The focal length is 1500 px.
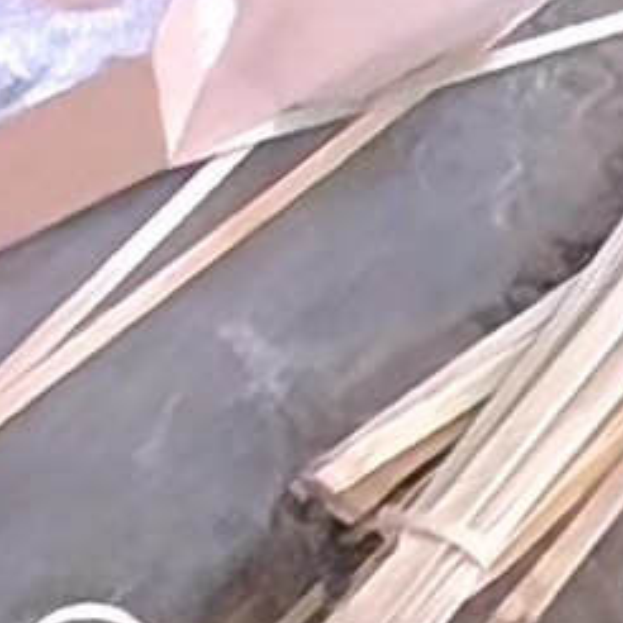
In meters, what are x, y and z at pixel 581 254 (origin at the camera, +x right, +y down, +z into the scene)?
(0.174, -0.037, 0.965)

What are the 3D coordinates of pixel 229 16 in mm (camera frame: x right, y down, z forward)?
(-65, -233, 1176)

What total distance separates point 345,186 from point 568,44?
23.5 cm

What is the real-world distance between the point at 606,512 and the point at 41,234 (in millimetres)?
431

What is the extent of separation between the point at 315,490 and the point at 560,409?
14.1cm

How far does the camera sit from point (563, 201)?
100.0 cm

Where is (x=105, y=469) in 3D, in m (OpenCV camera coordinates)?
(-0.119, 0.091, 0.877)

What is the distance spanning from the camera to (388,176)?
1.02 meters

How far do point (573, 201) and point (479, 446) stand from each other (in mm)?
255

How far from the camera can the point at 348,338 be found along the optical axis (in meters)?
0.93

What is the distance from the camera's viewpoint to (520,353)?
0.87 m

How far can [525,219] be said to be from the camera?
99.4cm

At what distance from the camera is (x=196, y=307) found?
0.96 meters

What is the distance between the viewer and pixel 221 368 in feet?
3.03

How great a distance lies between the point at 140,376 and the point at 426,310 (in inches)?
7.14

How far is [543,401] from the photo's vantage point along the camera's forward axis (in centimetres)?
81.9

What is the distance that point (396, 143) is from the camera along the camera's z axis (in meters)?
1.05

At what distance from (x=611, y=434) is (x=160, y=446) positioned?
0.26m
